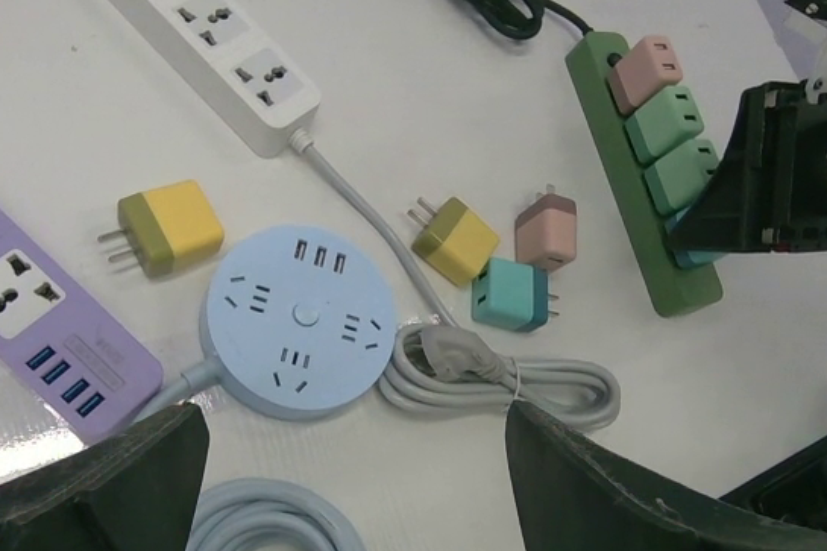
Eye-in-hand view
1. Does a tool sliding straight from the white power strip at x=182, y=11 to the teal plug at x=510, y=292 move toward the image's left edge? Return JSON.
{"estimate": "no"}
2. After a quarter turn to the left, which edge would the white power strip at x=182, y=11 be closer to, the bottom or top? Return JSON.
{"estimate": "bottom"}
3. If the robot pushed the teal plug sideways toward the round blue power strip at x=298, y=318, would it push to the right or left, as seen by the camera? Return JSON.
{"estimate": "left"}
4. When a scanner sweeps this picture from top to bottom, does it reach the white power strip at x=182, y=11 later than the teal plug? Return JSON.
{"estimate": "no"}
